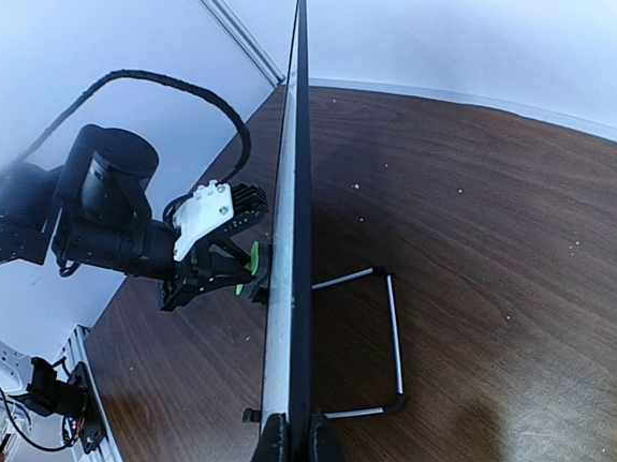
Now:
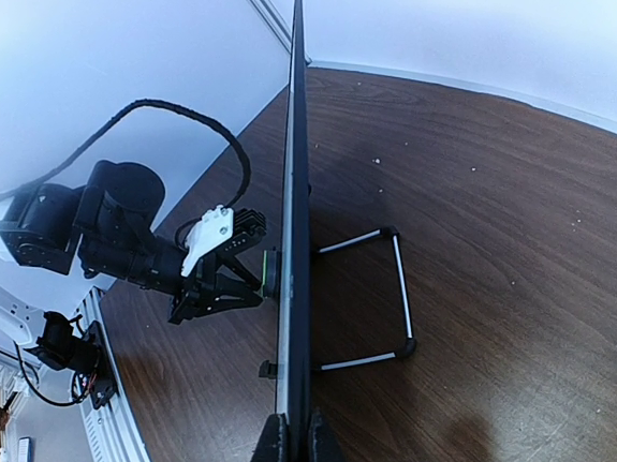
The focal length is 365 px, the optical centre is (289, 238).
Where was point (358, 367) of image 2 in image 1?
[346, 414]
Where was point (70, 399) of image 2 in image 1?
[61, 442]
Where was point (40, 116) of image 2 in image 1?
[8, 155]
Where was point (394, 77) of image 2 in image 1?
[371, 92]
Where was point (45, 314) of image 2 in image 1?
[32, 360]
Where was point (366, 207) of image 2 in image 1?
[347, 239]
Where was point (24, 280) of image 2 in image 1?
[11, 321]
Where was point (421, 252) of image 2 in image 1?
[407, 287]
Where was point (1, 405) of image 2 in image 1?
out of view
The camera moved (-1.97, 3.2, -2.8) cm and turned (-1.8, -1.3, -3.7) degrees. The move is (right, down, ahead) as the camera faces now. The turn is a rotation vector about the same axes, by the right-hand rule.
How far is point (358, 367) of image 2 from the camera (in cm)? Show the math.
Same point in image 1: (346, 414)
Lens distortion: too large to triangulate
Depth by eye ≈ 35.3 cm
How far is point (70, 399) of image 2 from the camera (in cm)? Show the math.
Same point in image 1: (61, 442)
Lens distortion: too large to triangulate
Depth by eye ≈ 59.5 cm
